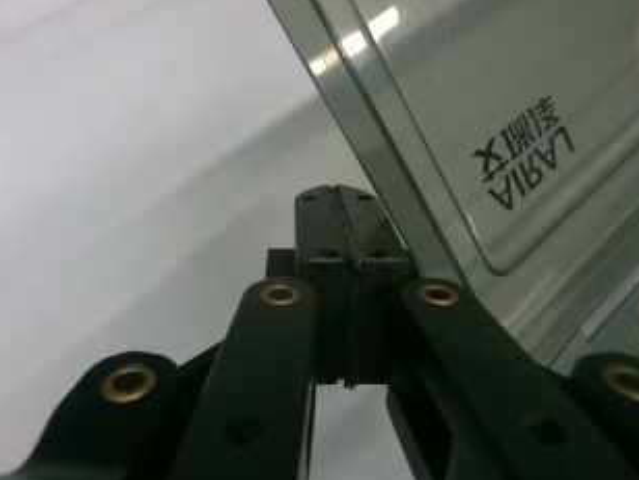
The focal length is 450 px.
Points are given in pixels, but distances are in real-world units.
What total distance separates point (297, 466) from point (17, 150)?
12.9 centimetres

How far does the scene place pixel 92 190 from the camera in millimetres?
128

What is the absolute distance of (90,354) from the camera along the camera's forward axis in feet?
0.37

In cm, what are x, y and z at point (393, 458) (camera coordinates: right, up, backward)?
(1.9, -5.6, -11.6)

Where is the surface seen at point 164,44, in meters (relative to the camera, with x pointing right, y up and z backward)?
(-0.052, 0.065, -0.149)

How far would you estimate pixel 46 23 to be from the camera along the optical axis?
145mm

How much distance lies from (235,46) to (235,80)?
1.4 centimetres

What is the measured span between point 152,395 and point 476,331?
0.05 meters

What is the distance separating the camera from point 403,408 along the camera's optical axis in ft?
0.26

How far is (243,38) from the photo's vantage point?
15.4cm

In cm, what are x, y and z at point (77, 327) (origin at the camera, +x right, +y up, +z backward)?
(-6.4, -2.3, -11.5)

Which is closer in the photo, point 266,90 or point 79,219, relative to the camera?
point 79,219

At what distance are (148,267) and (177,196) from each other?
0.02m

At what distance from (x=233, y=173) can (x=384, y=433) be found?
0.09 meters

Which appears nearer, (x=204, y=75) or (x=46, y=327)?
(x=46, y=327)

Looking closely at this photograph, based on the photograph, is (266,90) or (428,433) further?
(266,90)

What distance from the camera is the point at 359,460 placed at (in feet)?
0.38

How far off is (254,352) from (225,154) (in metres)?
0.09

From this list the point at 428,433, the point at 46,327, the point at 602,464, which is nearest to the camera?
the point at 602,464

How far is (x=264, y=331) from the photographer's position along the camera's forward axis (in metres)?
0.07

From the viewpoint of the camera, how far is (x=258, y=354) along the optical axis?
0.06 meters

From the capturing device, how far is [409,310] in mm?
74

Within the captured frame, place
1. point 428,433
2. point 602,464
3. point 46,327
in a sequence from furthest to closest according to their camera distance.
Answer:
1. point 46,327
2. point 428,433
3. point 602,464
